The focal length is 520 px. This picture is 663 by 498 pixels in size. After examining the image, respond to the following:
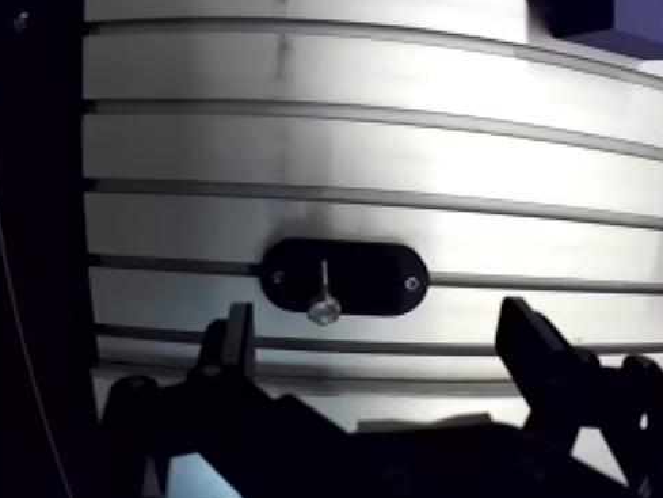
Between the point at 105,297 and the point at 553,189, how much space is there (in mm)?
303

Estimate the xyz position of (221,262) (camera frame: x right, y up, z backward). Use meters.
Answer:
(-0.069, -0.009, -0.324)

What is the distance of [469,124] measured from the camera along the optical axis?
31.0 centimetres

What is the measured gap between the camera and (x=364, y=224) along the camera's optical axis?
317 millimetres

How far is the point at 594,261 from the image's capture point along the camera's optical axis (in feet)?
1.092

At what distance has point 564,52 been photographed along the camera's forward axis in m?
0.293

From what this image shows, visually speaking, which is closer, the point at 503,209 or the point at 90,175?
the point at 90,175

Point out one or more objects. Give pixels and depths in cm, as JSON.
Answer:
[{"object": "table", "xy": [393, 159], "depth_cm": 30.7}]

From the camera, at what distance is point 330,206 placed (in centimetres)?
31.3

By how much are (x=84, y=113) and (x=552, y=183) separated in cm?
30.0

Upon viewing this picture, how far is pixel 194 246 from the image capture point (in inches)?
12.39

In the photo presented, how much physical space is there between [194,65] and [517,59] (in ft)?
0.642

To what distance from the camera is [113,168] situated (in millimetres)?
298

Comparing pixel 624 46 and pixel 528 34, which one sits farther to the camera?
pixel 528 34

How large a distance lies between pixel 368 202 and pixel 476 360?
136 millimetres

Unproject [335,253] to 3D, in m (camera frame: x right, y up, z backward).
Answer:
(0.002, -0.002, -0.311)

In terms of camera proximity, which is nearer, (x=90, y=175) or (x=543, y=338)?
(x=543, y=338)

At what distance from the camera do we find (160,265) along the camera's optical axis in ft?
1.056
